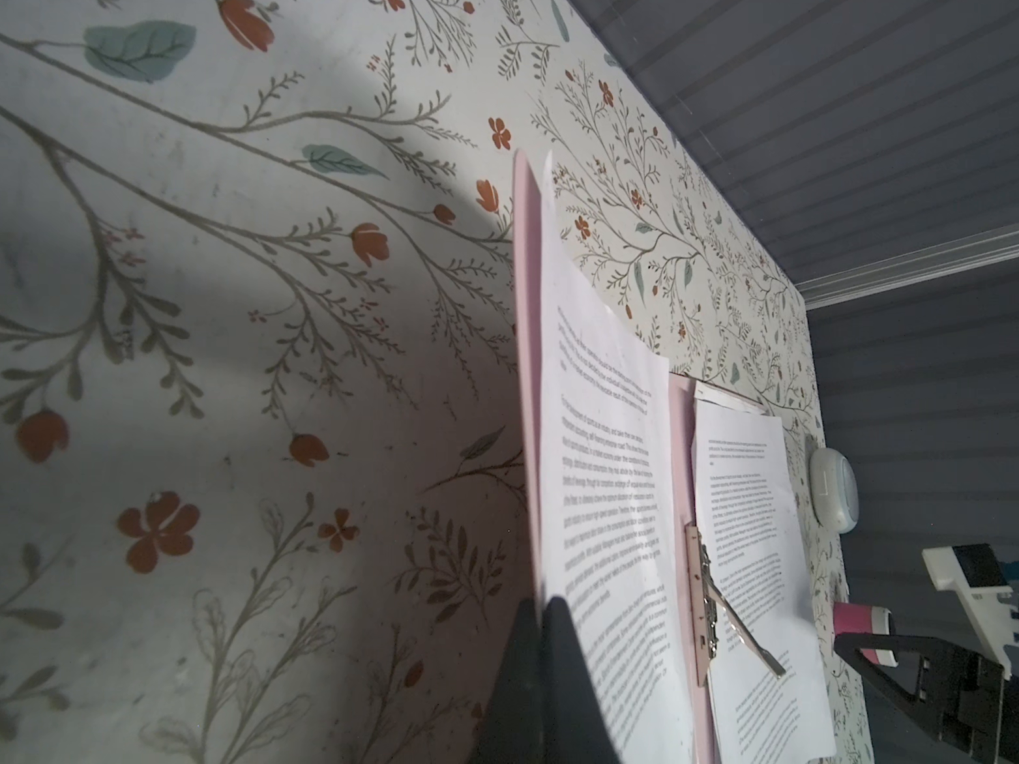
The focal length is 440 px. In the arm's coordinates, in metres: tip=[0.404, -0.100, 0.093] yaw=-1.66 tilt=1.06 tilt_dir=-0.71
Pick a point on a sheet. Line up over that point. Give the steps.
Sheet: at (772, 713)
Going straight down, the gripper lands at: (366, 594)
Gap right in the picture ≈ 0.342 m
Gap up in the picture ≈ -0.111 m
Picture right, in the arm's axes = (cos(yaw), sin(yaw)) = (cos(-1.66), sin(-1.66)) = (-0.089, -0.996)
Picture up, in the arm's axes = (-sin(yaw), cos(yaw)) = (0.996, -0.089)
Move = gap right × picture right + gap up × picture up = 0.342 × (-0.089, -0.996) + (-0.111) × (0.996, -0.089) = (-0.141, -0.331) m
New position = tip + move = (0.404, -0.100) + (-0.141, -0.331) = (0.263, -0.431) m
Length of the move = √((-0.141)² + (-0.331)²) = 0.360 m
Lined up to begin with (within 0.02 m)? 0.360 ≥ 0.02, so no
